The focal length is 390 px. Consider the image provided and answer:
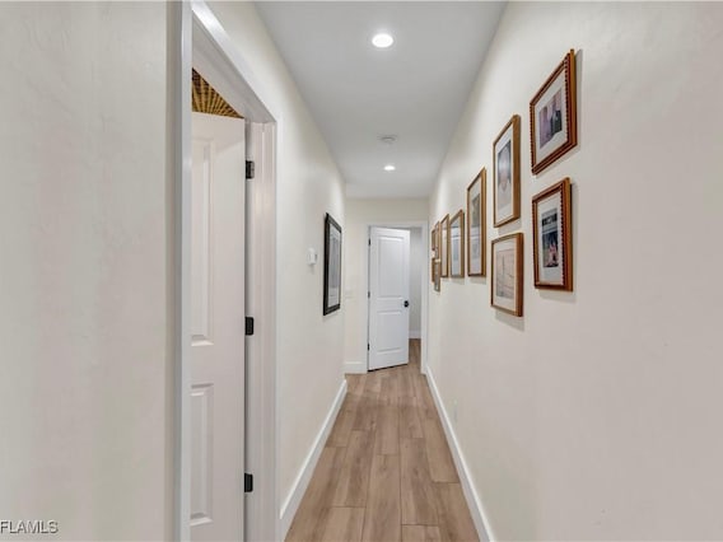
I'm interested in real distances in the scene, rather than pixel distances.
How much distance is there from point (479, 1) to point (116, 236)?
62.6 inches

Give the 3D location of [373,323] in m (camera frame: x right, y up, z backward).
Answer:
(0.18, -0.75, -5.53)

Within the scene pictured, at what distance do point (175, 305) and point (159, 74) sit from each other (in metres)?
0.57

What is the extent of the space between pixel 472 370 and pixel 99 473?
6.14ft

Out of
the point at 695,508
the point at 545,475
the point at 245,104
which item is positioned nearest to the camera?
the point at 695,508

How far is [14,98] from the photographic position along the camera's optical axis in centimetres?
61

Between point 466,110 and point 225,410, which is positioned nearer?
point 225,410

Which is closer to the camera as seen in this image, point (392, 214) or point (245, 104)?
point (245, 104)

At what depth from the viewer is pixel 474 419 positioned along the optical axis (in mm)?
2192

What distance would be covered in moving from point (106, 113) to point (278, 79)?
1350 mm

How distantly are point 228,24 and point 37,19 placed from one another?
0.86 meters

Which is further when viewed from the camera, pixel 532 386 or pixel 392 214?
pixel 392 214

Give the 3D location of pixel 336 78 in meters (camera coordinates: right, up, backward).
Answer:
(-0.14, 1.11, -2.24)

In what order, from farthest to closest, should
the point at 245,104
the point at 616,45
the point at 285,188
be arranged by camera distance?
the point at 285,188 → the point at 245,104 → the point at 616,45

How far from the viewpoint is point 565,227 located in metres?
1.01

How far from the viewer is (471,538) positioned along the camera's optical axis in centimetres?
198

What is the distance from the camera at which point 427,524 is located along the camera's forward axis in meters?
2.10

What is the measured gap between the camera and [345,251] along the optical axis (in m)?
5.51

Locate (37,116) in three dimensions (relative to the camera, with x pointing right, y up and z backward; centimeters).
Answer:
(-51, 25, -64)

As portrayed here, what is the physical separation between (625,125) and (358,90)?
1.90 meters

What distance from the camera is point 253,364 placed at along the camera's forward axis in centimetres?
181

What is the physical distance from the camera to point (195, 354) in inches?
68.6

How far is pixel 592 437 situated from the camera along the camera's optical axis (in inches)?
34.8
